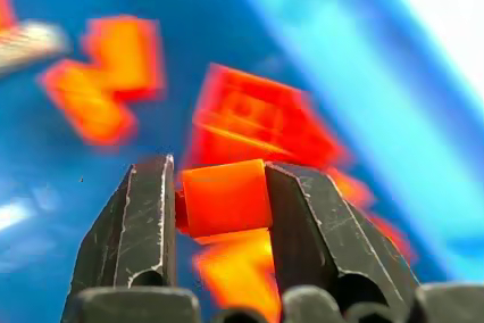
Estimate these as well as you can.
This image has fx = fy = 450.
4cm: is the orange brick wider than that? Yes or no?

no

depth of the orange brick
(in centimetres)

10

